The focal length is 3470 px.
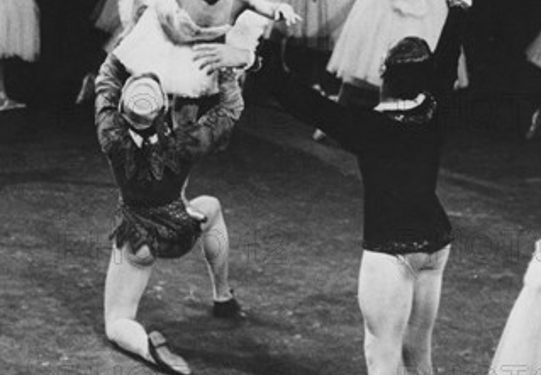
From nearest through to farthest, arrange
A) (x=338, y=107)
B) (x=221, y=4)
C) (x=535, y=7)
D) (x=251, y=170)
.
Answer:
(x=338, y=107), (x=221, y=4), (x=251, y=170), (x=535, y=7)

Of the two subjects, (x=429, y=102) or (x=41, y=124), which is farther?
(x=41, y=124)

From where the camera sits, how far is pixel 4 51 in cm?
1739

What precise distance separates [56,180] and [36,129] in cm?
159

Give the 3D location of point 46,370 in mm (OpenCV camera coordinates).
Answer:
(-742, 607, 11502)

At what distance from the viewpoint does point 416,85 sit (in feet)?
32.1

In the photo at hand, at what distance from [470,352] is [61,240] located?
2.55m

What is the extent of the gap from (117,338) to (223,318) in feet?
2.60

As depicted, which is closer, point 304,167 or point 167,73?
point 167,73

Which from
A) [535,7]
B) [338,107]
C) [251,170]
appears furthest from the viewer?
[535,7]

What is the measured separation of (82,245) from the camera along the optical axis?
1380 centimetres

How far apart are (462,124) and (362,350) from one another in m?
5.40

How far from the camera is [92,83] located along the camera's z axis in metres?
17.5

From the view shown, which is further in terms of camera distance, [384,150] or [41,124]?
[41,124]

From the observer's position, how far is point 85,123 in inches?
672

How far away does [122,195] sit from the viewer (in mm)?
11921

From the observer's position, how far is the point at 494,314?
1253cm

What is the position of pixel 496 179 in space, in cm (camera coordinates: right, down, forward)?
(101, -4, 1560)

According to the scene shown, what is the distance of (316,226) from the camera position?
46.9ft

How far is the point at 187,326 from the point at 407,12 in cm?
440

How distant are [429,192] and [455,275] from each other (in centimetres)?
345

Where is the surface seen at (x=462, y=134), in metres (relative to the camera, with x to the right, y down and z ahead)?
(0.93, -0.26, 16.90)

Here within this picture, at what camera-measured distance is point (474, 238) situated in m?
14.1
